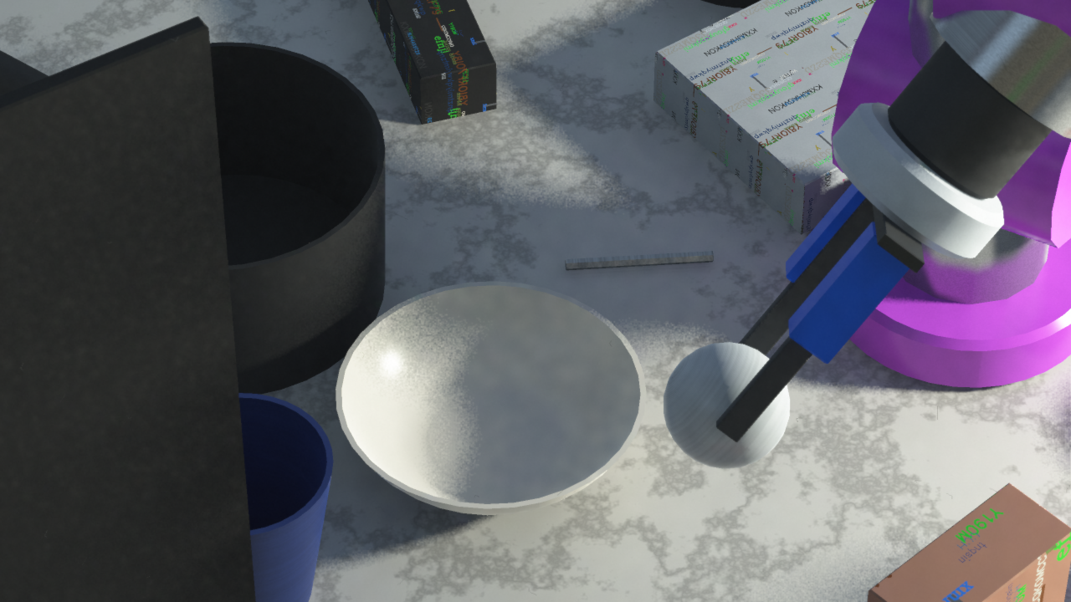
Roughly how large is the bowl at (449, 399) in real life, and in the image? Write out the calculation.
Physical span ≈ 15.4 cm
Edge pixels: (336, 405), (645, 391)
Span in the image = √((645 - 336)² + (405 - 391)²) = 309 px
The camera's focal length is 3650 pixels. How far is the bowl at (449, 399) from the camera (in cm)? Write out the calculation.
Depth = focal length · physical span / span in the image = 3650 · 15.4 / 309 = 181.9 cm
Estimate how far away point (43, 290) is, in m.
1.39
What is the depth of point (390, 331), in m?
1.86
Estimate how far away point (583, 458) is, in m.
1.83
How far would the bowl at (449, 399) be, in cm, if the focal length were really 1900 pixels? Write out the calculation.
Depth = focal length · physical span / span in the image = 1900 · 15.4 / 309 = 94.7 cm
